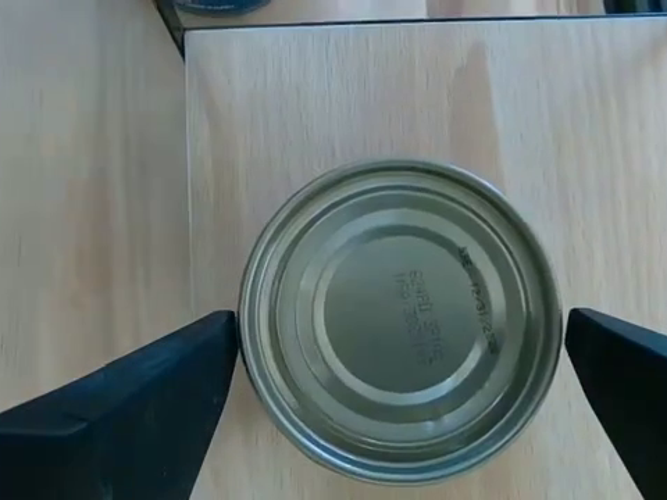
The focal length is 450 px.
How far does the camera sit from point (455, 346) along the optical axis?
109mm

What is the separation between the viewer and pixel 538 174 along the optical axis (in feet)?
0.525

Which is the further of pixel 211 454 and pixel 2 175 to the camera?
pixel 2 175

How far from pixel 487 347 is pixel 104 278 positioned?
0.159 metres

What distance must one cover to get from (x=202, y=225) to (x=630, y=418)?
0.132 metres

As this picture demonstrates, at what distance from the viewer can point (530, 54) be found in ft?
0.550

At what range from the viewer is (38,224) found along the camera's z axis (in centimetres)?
19.9

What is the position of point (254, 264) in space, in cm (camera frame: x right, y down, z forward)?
(-1.8, 0.3, 10.8)

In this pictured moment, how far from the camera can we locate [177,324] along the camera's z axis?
0.629 feet

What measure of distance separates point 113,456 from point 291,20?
20.6 cm

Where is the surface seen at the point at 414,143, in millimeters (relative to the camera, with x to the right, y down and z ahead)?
(30, -39, 162)

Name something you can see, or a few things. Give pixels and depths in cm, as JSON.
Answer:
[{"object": "light-wood shelf board", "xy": [81, 209], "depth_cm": 20.0}, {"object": "silver-lidded can", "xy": [400, 320], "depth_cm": 11.1}]

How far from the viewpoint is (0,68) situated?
211 mm

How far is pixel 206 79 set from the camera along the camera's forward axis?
16.4 cm

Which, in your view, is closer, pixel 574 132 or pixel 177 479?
pixel 177 479

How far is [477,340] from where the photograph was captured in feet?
0.357

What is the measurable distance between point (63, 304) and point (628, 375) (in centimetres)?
20.1

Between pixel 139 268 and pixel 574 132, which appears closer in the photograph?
pixel 574 132
